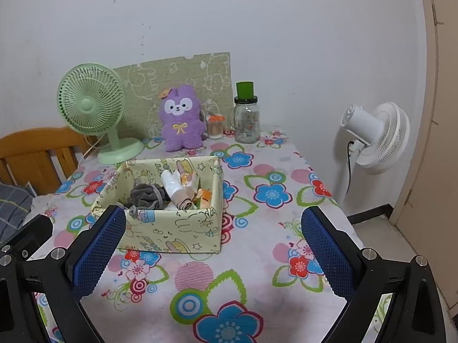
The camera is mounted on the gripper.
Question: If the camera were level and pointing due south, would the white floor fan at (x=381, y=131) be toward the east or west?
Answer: west

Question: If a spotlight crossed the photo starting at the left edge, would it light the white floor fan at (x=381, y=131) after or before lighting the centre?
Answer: after

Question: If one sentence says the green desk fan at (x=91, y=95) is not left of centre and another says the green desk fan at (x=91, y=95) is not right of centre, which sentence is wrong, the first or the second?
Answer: the first

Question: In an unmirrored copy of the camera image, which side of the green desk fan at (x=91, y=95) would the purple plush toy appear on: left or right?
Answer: right

